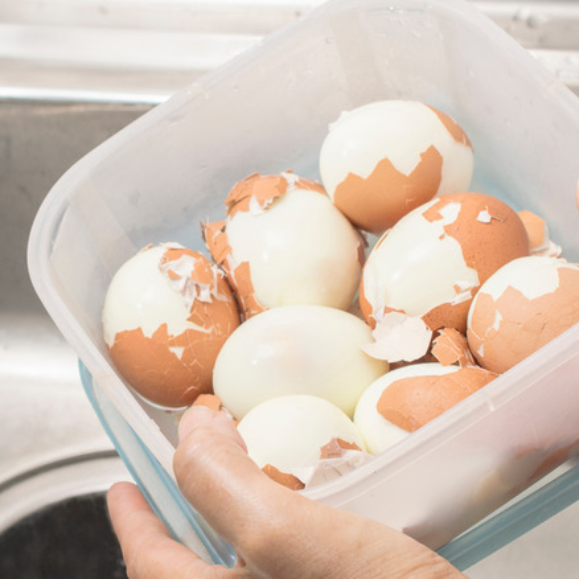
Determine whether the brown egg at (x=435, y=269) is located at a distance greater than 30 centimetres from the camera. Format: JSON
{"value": true}
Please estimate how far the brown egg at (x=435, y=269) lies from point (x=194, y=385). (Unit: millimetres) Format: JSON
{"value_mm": 83}
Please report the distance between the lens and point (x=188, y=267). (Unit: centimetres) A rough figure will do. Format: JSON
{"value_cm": 44}
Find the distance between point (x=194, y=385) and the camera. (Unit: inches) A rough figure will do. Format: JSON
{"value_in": 17}
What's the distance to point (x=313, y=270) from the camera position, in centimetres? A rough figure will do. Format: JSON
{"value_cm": 44}
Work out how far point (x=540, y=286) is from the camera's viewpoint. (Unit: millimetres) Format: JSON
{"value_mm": 407}
